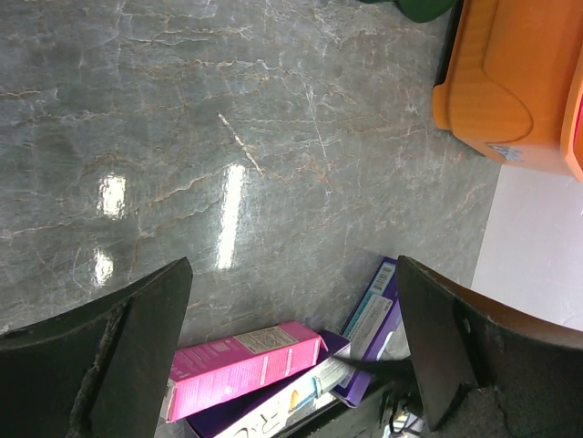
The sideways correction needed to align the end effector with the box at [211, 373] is 6.2cm to the left.
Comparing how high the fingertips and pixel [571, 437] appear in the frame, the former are higher.
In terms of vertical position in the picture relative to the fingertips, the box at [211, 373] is further down.
